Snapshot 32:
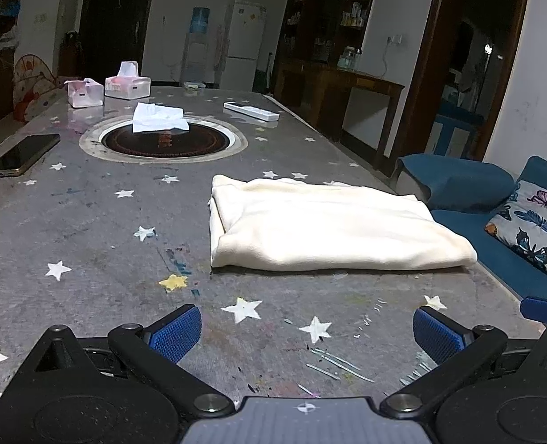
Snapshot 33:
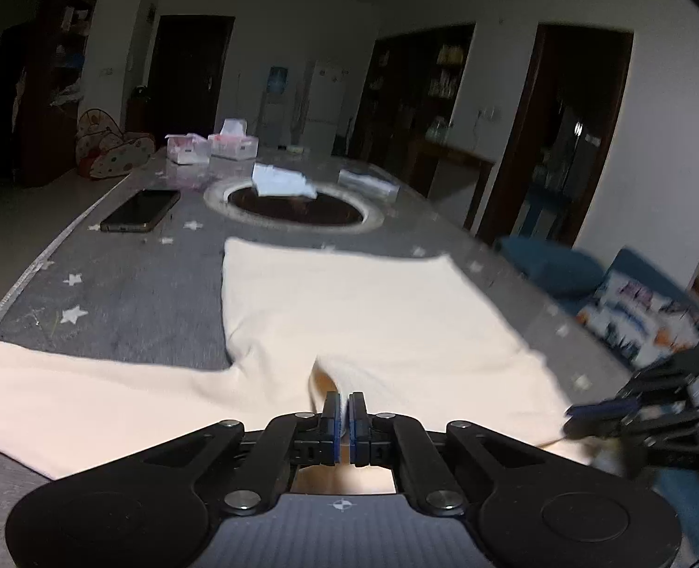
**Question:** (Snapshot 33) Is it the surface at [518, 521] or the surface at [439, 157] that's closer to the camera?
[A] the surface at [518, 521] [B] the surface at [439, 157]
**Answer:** [A]

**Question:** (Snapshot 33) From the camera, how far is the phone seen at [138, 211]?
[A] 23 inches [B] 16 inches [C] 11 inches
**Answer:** [B]

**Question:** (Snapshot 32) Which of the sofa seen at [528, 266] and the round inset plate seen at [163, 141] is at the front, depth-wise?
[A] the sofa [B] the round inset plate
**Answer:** [B]

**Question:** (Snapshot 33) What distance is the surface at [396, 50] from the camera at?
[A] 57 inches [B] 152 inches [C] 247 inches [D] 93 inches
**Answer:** [B]

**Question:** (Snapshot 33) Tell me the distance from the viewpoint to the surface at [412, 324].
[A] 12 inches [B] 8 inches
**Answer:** [A]

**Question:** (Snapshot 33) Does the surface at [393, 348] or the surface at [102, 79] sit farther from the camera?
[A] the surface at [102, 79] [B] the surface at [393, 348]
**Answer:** [A]

